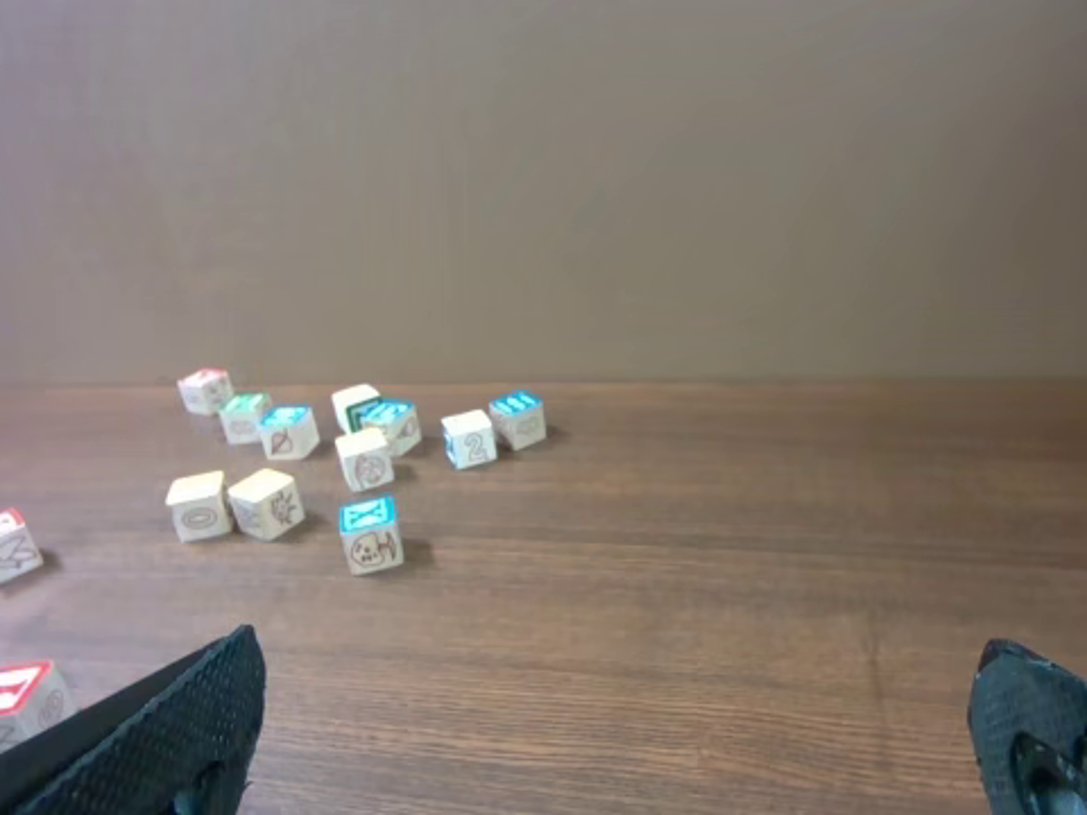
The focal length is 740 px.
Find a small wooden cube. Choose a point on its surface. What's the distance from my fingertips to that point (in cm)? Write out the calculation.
Where the fingertips would meet: pixel (616, 674), depth ~ 9.5 cm
Small wooden cube: pixel (266, 499), depth ~ 44.7 cm
Ahead = object depth - fingertip depth = 44.7 - 9.5 = 35.2 cm
Right of the fingertips ~ -21.5 cm
Down from the fingertips ~ 2.3 cm
Straight-line distance = sqrt(ahead**2 + right**2 + down**2) = sqrt(35.2**2 + (-21.5)**2 + 2.3**2) = 41.3 cm
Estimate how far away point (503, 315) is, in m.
0.640
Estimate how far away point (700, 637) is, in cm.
35.7
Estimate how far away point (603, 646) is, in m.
0.356
